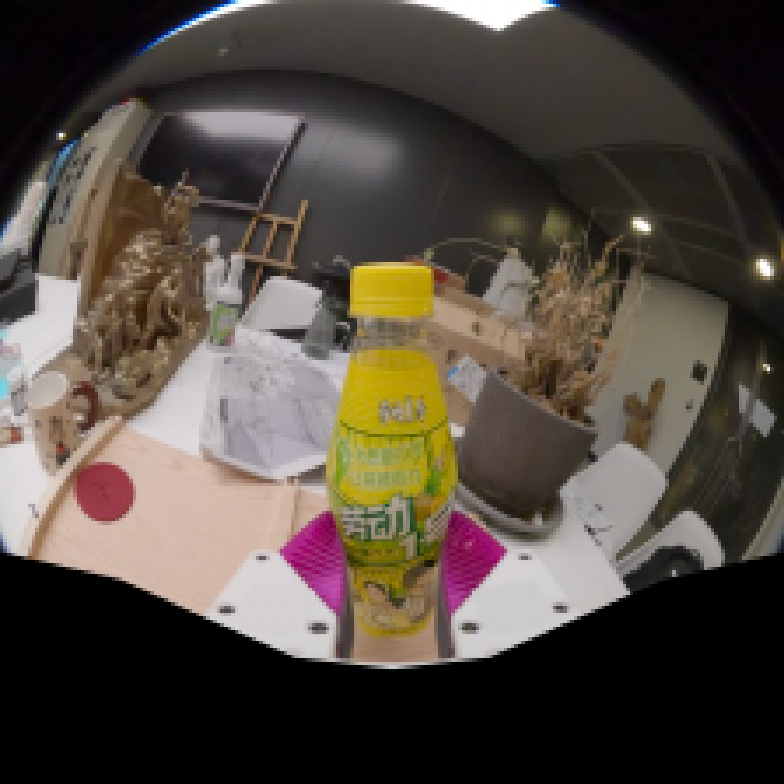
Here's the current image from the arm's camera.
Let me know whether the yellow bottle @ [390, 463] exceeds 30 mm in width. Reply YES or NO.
YES
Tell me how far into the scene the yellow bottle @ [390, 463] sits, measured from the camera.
4 in
